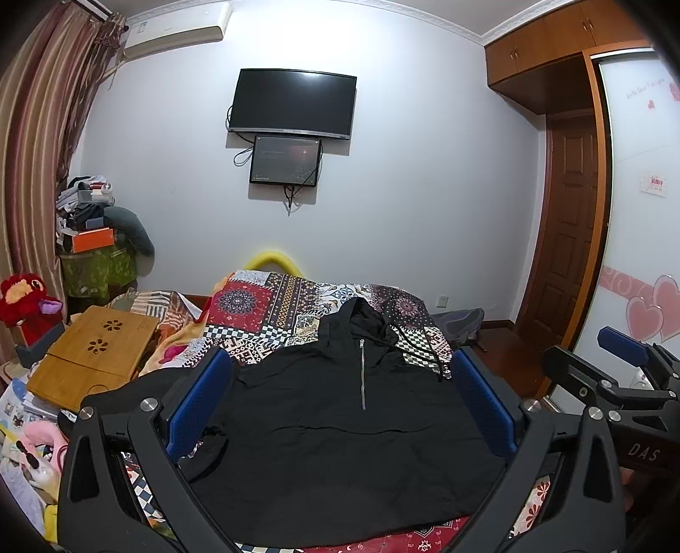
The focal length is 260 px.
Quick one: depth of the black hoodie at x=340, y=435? 36 centimetres
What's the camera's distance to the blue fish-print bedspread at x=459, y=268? Not in this picture
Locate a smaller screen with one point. x=285, y=160
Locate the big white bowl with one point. Big white bowl not found
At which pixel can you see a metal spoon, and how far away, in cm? Can't see any metal spoon
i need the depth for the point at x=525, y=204 176 centimetres
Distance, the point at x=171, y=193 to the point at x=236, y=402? 153 centimetres
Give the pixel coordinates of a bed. x=297, y=298
